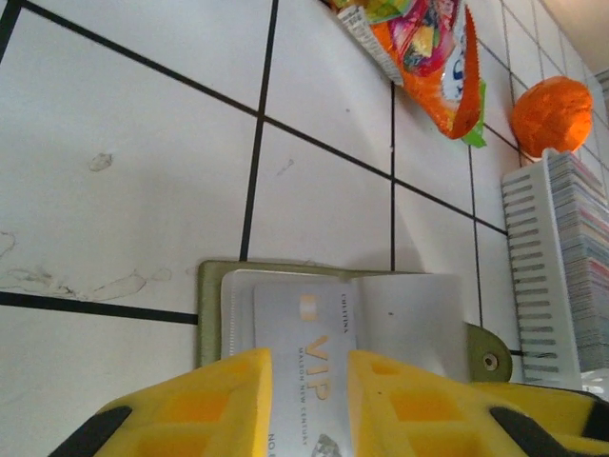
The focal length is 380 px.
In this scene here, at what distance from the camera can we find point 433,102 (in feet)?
0.790

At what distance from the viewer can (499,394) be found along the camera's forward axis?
0.193 metres

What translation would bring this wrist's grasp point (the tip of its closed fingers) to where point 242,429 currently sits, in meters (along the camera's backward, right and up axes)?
(0.035, -0.011, 0.003)

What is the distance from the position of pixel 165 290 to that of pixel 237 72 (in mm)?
109

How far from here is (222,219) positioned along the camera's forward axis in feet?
0.530

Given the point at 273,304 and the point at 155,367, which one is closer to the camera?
the point at 155,367

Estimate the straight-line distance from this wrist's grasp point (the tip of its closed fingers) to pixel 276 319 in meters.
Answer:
0.062

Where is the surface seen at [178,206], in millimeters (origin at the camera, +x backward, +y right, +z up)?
(-151, -50, 10)

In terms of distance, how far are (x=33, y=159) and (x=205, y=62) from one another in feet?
0.277

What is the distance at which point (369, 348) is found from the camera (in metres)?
0.182

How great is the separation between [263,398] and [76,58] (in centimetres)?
13.7

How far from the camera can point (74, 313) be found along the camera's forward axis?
12.2 centimetres

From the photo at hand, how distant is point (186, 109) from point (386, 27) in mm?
129

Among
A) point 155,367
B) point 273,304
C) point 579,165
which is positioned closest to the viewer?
point 155,367

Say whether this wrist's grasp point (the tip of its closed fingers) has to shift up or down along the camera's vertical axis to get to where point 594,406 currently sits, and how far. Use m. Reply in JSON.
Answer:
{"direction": "down", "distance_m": 0.049}

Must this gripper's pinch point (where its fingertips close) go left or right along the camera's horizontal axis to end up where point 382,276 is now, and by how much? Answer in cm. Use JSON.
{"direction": "right", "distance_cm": 4.0}

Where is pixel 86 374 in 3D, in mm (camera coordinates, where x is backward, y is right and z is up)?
(-120, -70, -46)

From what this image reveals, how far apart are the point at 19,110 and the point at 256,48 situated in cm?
11.2

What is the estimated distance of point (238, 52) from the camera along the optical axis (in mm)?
184

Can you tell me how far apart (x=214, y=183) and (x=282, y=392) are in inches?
3.59

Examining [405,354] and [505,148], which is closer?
[405,354]

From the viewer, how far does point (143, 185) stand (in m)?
0.143

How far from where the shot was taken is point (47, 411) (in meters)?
0.113

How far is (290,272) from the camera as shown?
0.557ft

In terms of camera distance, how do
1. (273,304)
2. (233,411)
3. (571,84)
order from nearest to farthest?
(233,411)
(273,304)
(571,84)

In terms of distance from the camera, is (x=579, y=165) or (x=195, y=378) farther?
(x=579, y=165)

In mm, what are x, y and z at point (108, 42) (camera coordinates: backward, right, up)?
(-146, -76, 74)
